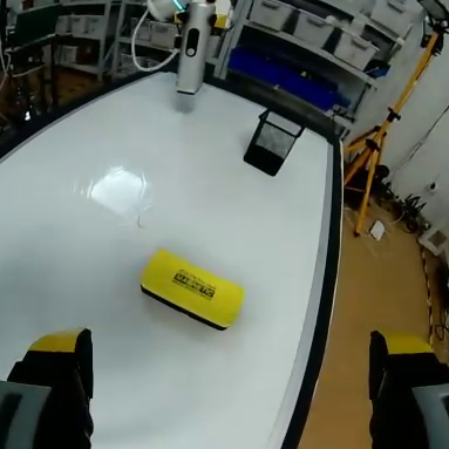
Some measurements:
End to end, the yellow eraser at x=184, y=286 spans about four inches.
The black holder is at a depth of seventeen inches.
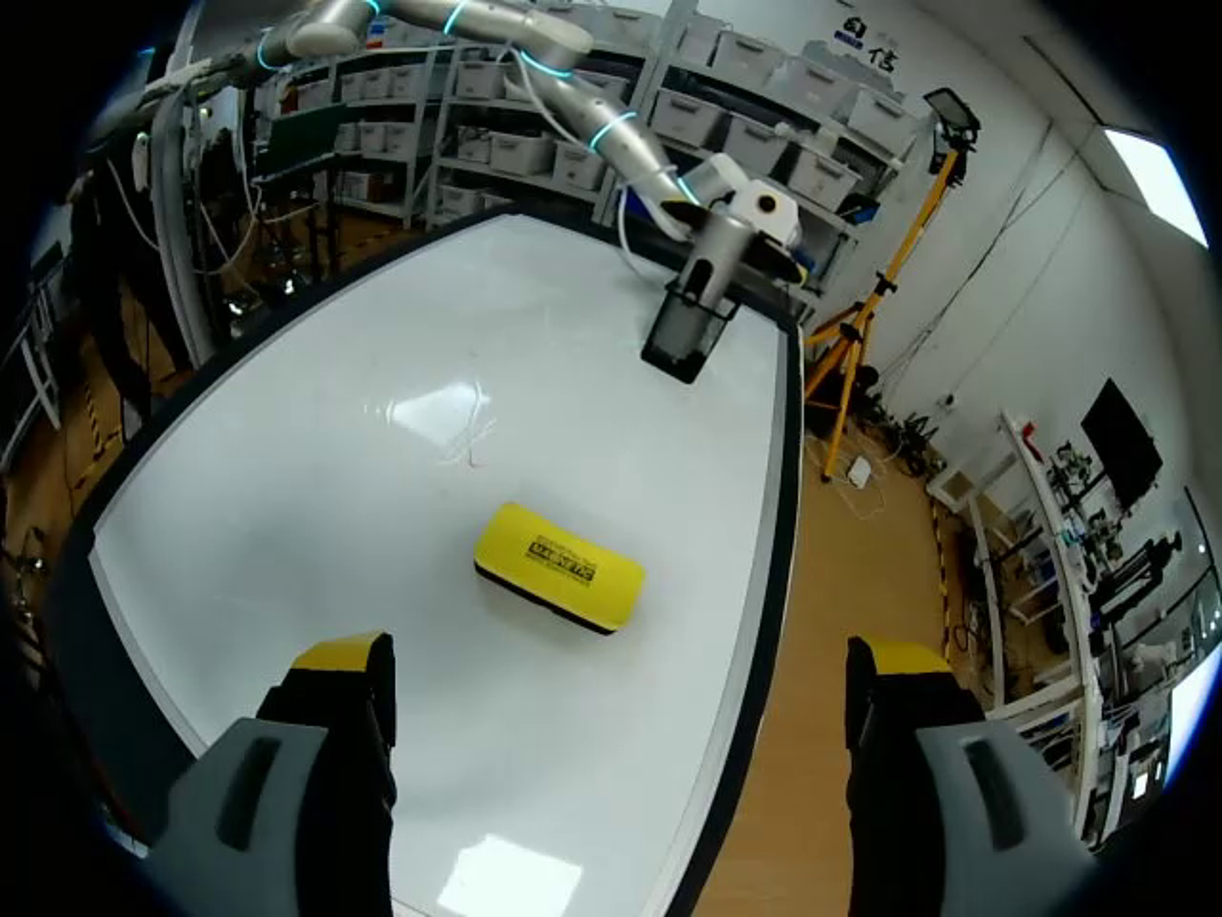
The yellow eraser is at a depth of ten inches.
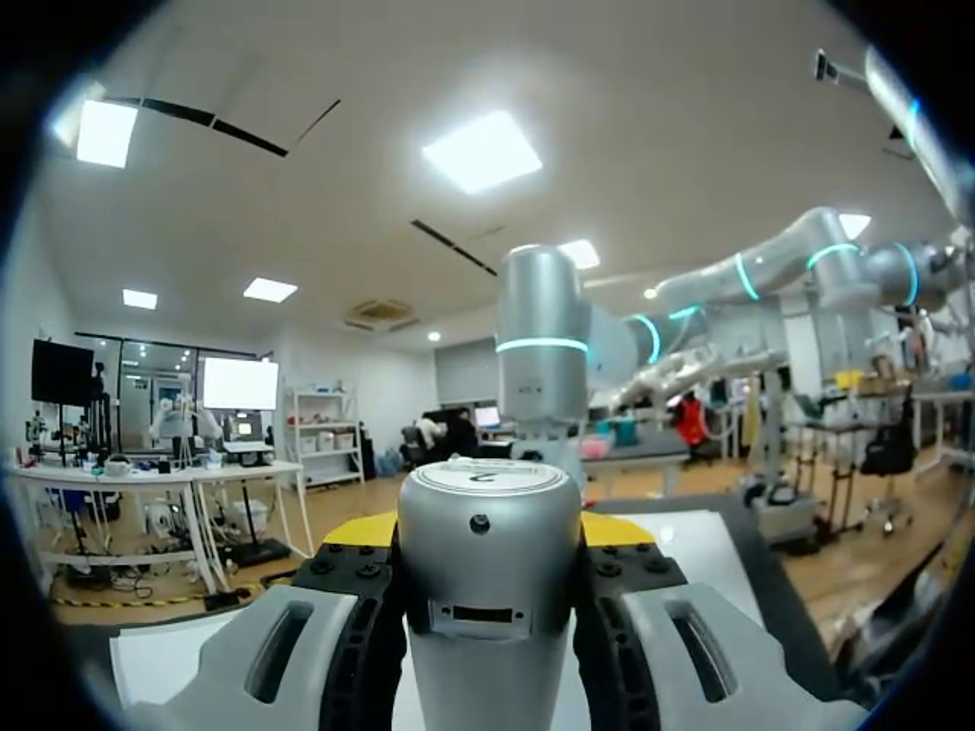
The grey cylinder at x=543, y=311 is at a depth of twelve inches.
